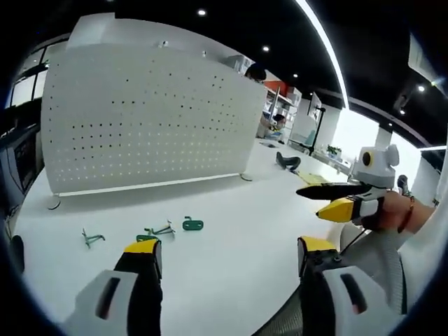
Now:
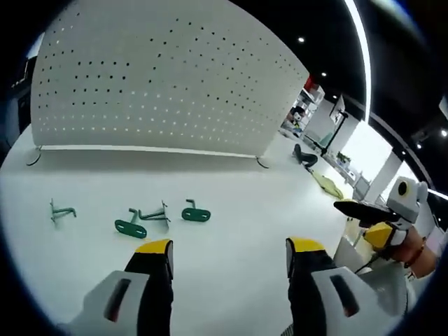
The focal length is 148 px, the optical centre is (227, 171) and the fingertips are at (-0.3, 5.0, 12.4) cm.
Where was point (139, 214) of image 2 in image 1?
[152, 231]
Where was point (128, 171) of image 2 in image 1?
[137, 203]
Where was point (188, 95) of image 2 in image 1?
[171, 132]
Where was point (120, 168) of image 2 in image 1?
[130, 201]
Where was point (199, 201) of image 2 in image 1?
[194, 216]
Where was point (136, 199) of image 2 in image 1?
[147, 221]
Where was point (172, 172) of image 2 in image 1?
[171, 199]
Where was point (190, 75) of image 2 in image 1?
[169, 115]
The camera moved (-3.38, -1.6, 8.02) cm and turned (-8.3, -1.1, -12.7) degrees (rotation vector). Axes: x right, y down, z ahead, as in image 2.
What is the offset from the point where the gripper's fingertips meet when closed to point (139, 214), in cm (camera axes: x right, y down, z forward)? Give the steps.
In image 1: (152, 231)
Lens distortion: large, but it mostly cancels out here
Without the rotation = (152, 231) rotated by (8.3, 1.1, 12.7) degrees = (150, 191)
Disparity in y = 191 - 214 = -23 px
Pixels from centre = 191 - 171 = 20 px
Depth = (focal length × move down - pixels from centre × move ahead) / disparity = (148 × (-1.6) - 20 × 8.02) / (-23) = (-236.8 - 160.4) / (-23) = -397.2 / (-23) = 17.3 cm
Right of the camera ≈ -12.2 cm
Down from the camera ≈ 6.0 cm
From the fingertips = (right, down, depth) - fingertips = (-12.2, 6.0, 17.3) - (-0.3, 5.0, 12.4) = (-11.9, 1.0, 4.9) cm
Between the fingers? no
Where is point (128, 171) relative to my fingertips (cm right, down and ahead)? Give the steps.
In image 1: (137, 203)
Lens distortion: too large to triangulate
Estimated depth ≈ 23.0 cm
Right of the camera ≈ -18.3 cm
Down from the camera ≈ -0.1 cm
From the fingertips = (right, down, depth) - fingertips = (-18.3, -0.1, 23.0) - (-0.3, 5.0, 12.4) = (-18.0, -5.1, 10.6) cm
Between the fingers? no
